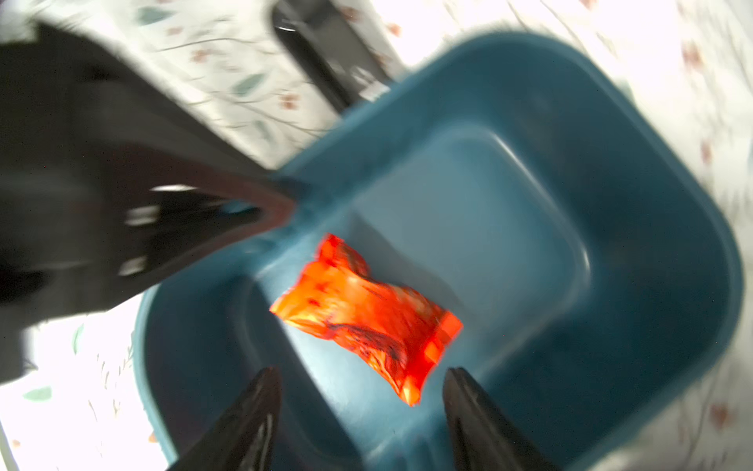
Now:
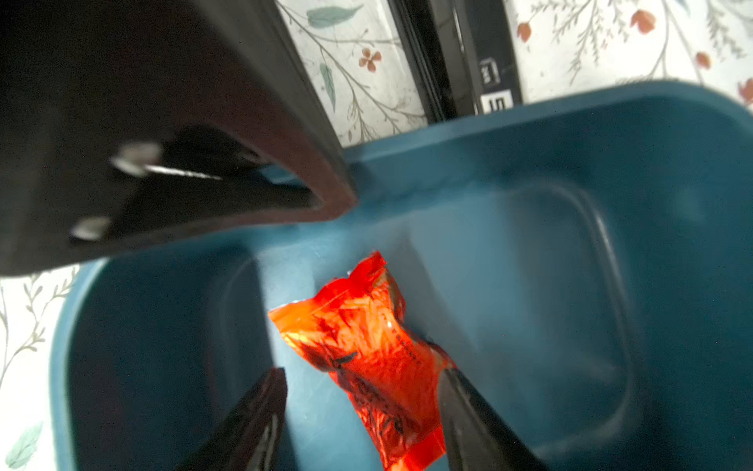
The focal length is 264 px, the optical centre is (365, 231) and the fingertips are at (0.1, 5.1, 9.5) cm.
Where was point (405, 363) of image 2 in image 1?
[375, 303]
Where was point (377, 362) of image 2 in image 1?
[357, 312]
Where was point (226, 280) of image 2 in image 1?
[239, 304]
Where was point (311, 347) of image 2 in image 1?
[307, 320]
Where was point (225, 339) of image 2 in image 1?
[253, 348]
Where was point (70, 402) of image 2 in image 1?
[155, 402]
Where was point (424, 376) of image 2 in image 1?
[392, 307]
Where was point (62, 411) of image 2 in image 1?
[152, 412]
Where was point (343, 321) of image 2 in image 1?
[322, 292]
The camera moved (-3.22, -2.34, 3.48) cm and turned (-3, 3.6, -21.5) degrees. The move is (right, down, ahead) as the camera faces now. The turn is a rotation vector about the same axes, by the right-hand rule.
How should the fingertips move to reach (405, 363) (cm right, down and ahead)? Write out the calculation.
In image 1: (375, 303)
Lens distortion: small
Without the rotation = (375, 303) rotated by (3, -3.6, 21.5) degrees = (334, 284)
Parallax in y = 284 − 363 = -79 px
Pixels from centre = 284 − 231 = 53 px
Depth = (focal length × move down − pixels from centre × move ahead) / parallax = (264 × (-2.34) − 53 × 3.48) / (-79) = (-617.76 − 184.44) / (-79) = -802.2 / (-79) = 10.2 cm
Right of the camera ≈ 1.5 cm
Down from the camera ≈ 4.7 cm
From the fingertips = (right, down, depth) − fingertips = (1.5, 4.7, 10.2) − (0.1, 5.1, 9.5) = (1.4, -0.4, 0.7) cm
Would closing now pinch that exact spot? maybe
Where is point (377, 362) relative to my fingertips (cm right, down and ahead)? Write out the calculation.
In image 1: (357, 312)
Lens distortion: small
Without the rotation = (357, 312) rotated by (3, -3.6, 21.5) degrees = (315, 286)
Parallax in y = 286 − 362 = -76 px
Pixels from centre = 286 − 231 = 55 px
Depth = (focal length × move down − pixels from centre × move ahead) / parallax = (264 × (-2.34) − 55 × 3.48) / (-76) = (-617.76 − 191.4) / (-76) = -809.16 / (-76) = 10.6 cm
Right of the camera ≈ 0.5 cm
Down from the camera ≈ 4.9 cm
From the fingertips = (right, down, depth) − fingertips = (0.5, 4.9, 10.6) − (0.1, 5.1, 9.5) = (0.4, -0.2, 1.1) cm
Would closing now pinch that exact spot? maybe
